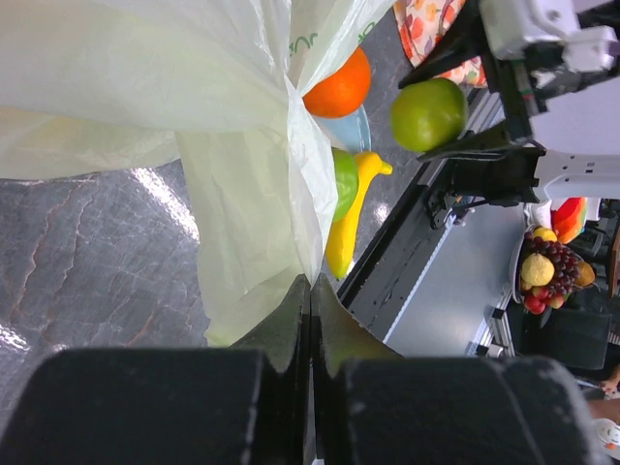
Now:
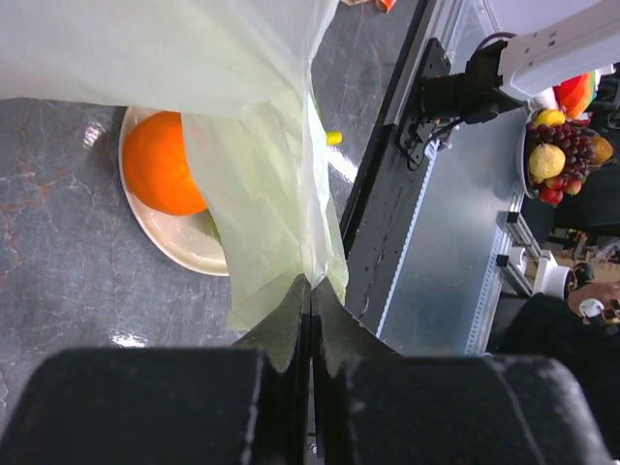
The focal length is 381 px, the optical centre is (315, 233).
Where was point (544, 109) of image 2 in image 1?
[541, 227]
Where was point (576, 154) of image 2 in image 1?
[564, 270]
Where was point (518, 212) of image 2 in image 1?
[504, 310]
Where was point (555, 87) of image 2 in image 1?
[552, 211]
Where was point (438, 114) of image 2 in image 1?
[463, 191]
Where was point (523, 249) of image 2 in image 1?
[501, 349]
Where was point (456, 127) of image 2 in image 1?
[472, 209]
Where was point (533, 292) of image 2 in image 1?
hidden
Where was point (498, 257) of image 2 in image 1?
[479, 347]
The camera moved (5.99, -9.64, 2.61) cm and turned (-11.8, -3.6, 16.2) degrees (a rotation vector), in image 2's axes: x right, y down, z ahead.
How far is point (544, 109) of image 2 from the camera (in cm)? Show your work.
Match in image 1: (541, 227)
Lens distortion: small
With the camera's turn undone = (541, 227) rotated by (11.8, 3.6, -16.2) degrees = (562, 73)
Parallax in y = 73 - 109 = -36 px
Pixels from centre = 73 - 233 = -160 px
Depth = (focal length · move down - pixels from centre · move ahead) / parallax = (381 · (-9.64) - (-160) · 2.61) / (-36) = (-3672.84 - (-417.6)) / (-36) = -3255.24 / (-36) = 90.4 cm
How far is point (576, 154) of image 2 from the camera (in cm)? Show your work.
Match in image 1: (564, 270)
Lens distortion: small
With the camera's turn undone = (564, 270) rotated by (11.8, 3.6, -16.2) degrees = (594, 113)
Parallax in y = 113 - 154 = -41 px
Pixels from centre = 113 - 233 = -120 px
Depth = (focal length · move down - pixels from centre · move ahead) / parallax = (381 · (-9.64) - (-120) · 2.61) / (-41) = (-3672.84 - (-313.2)) / (-41) = -3359.64 / (-41) = 81.9 cm
